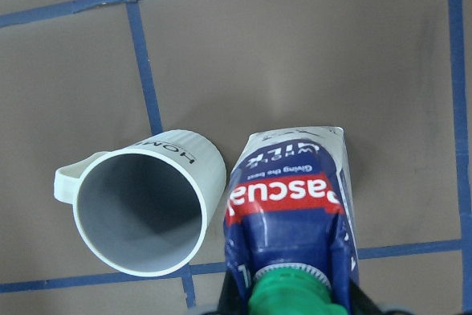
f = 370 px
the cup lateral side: left
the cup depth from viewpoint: 12.2 inches
